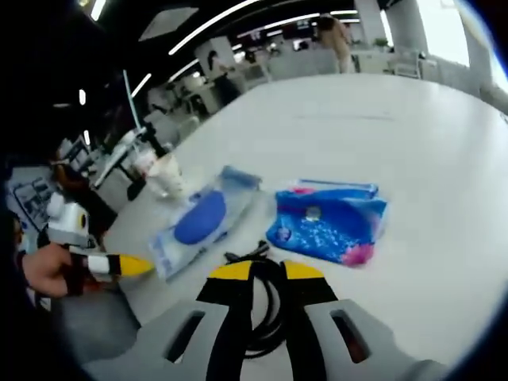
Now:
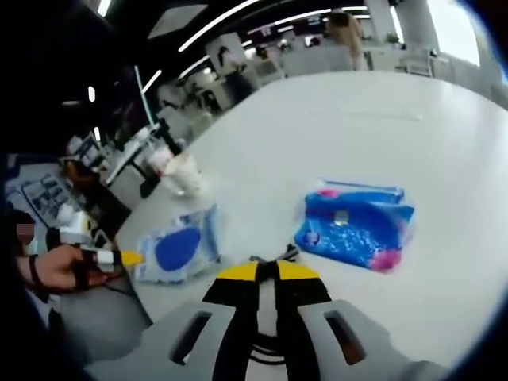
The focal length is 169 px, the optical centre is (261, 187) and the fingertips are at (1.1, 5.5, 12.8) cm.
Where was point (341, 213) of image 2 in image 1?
[313, 210]
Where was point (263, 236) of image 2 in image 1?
[238, 234]
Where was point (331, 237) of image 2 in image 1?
[302, 233]
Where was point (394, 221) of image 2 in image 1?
[366, 216]
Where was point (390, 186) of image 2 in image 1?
[365, 183]
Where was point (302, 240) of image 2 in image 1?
[273, 236]
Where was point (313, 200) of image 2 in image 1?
[283, 197]
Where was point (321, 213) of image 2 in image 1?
[293, 209]
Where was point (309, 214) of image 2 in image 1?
[280, 211]
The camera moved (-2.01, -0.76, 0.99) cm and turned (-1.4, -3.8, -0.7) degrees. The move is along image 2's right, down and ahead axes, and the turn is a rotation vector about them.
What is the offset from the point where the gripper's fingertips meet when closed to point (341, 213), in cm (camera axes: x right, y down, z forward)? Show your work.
Match in image 1: (313, 210)
Lens distortion: too large to triangulate
Estimated depth ~ 17.9 cm
Right of the camera ~ 9.4 cm
Down from the camera ~ 3.1 cm
From the fingertips = (right, down, depth) - fingertips = (9.4, 3.1, 17.9) - (1.1, 5.5, 12.8) = (8.3, -2.4, 5.1) cm
Would the fingertips close on that exact spot? no
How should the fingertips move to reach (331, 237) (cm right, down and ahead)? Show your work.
Match in image 1: (302, 233)
Lens distortion: too large to triangulate
Estimated depth ~ 17.4 cm
Right of the camera ~ 8.0 cm
Down from the camera ~ 5.8 cm
From the fingertips = (right, down, depth) - fingertips = (8.0, 5.8, 17.4) - (1.1, 5.5, 12.8) = (6.9, 0.3, 4.6) cm
Would the fingertips close on that exact spot? no
